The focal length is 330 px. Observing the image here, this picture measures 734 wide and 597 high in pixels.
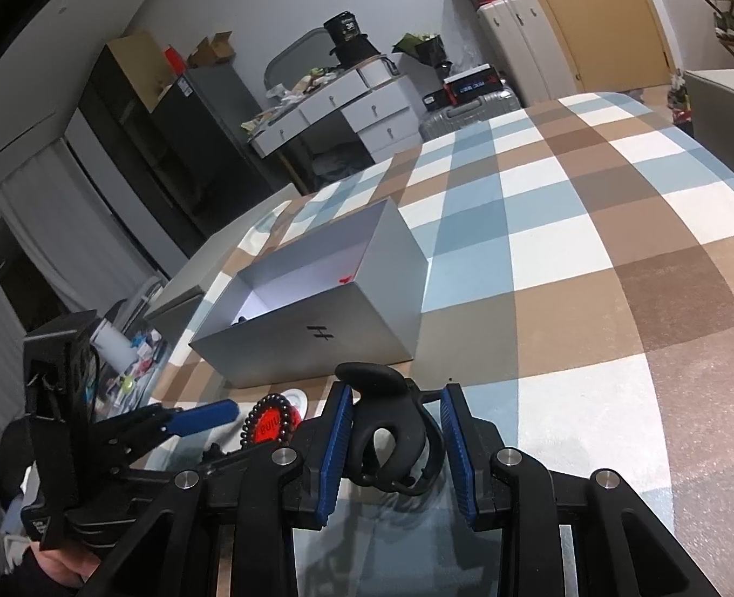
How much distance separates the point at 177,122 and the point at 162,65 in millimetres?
686

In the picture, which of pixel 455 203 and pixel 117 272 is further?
pixel 117 272

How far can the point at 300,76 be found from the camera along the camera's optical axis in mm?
1786

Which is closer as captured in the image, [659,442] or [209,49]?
[659,442]

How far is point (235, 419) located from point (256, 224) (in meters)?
0.47

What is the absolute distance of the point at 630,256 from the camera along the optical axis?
14.8 cm

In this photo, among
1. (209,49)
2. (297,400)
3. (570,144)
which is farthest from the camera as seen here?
(209,49)

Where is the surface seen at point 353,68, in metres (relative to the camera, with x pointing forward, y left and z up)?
(1.396, 0.097, 1.159)

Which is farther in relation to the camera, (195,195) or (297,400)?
(195,195)

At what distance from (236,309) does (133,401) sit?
76.0 centimetres

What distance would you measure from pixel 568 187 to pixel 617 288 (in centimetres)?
12.9

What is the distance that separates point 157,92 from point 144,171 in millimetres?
690

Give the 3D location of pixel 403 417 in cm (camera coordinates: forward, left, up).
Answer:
(10.8, -1.2, -4.1)

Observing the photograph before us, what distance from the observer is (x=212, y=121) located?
5.580 feet

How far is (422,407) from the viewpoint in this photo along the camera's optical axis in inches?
4.39

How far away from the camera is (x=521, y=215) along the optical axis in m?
0.24

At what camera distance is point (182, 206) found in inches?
92.11

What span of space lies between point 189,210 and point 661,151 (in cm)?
282.3

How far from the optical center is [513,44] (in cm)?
106.4

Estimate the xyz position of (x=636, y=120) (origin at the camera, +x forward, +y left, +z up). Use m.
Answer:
(0.244, -0.298, 0.208)

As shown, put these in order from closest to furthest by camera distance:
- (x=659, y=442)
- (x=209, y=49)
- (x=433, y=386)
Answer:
(x=659, y=442), (x=433, y=386), (x=209, y=49)

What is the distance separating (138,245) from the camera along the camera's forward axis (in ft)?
8.90

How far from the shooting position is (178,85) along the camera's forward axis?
1.54 m
